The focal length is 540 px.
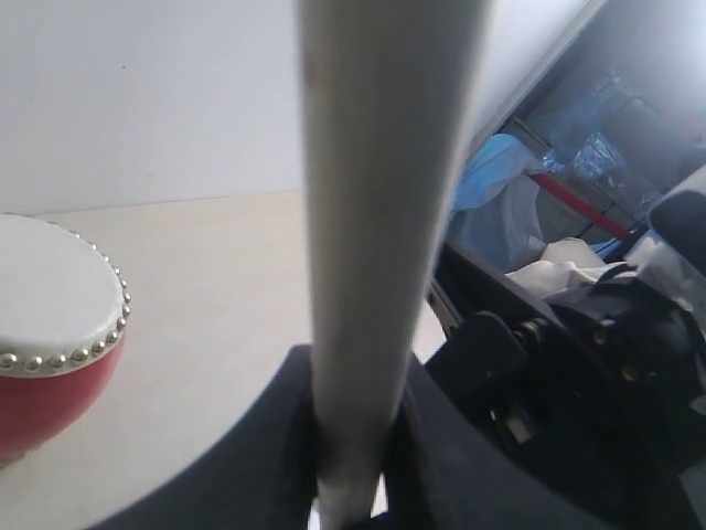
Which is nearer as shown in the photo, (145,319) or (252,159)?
(145,319)

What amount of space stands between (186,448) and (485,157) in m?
1.805

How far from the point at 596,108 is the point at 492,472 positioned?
3936mm

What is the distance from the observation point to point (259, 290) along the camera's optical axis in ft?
2.085

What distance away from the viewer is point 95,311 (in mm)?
330

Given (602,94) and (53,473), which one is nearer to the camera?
(53,473)

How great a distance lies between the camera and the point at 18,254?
0.327m

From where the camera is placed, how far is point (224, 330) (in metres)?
0.548

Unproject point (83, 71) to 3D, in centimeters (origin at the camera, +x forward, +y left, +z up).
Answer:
(43.9, 21.4, 13.5)

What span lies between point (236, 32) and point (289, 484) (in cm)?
52.9

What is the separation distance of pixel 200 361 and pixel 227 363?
29 mm

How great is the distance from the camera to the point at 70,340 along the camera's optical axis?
0.306 meters

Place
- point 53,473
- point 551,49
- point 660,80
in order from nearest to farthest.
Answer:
point 53,473
point 551,49
point 660,80

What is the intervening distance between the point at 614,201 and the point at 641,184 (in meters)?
0.184

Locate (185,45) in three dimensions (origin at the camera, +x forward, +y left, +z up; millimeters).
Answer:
(497, 150, 176)

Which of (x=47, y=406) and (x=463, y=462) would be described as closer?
(x=463, y=462)

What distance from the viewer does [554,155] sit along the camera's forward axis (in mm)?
3714

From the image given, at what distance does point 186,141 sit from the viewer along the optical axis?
0.602 meters

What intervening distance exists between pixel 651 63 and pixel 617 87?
0.228m

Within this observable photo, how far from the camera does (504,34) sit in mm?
1088

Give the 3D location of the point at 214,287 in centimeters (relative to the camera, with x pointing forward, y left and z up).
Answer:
(59.0, 14.8, -5.2)

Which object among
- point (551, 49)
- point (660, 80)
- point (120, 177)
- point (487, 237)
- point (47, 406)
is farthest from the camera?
point (660, 80)

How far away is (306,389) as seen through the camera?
0.094 meters
